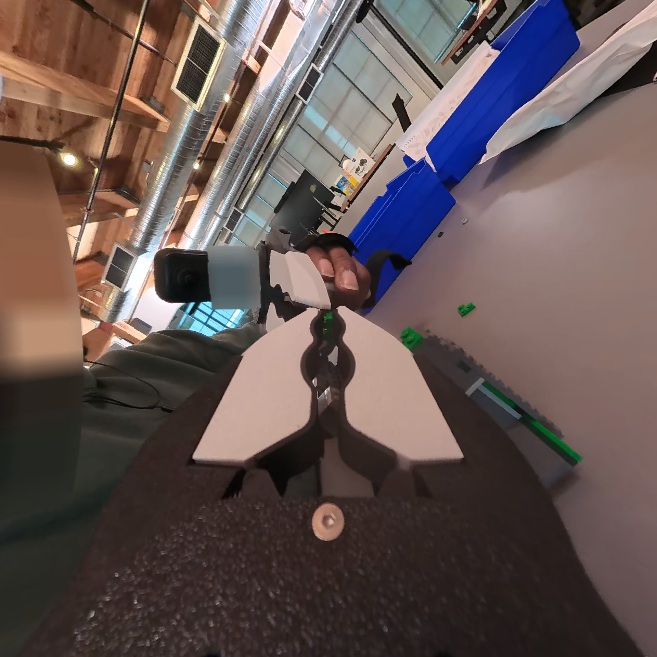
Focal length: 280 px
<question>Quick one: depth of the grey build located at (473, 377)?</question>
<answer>Approximately 0.15 meters</answer>
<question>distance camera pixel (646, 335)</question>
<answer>Approximately 0.16 meters</answer>
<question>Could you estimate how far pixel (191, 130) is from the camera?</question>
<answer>Approximately 3.21 meters</answer>
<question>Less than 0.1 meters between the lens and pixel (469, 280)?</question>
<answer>Nope</answer>
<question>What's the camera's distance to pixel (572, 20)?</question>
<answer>Approximately 2.51 meters</answer>
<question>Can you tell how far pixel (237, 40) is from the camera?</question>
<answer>Approximately 2.86 meters</answer>
